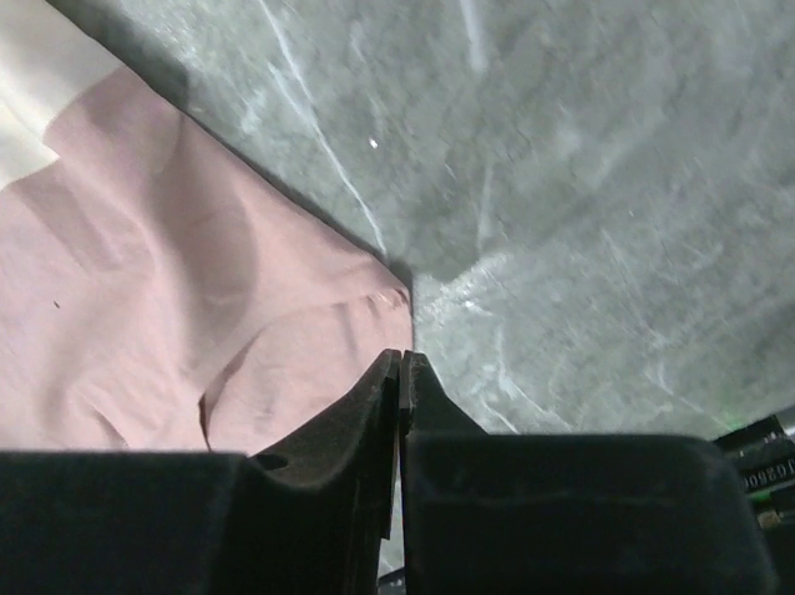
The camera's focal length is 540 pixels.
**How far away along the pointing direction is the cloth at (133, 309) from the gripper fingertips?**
37 mm

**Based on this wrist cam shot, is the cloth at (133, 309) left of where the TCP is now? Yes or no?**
yes

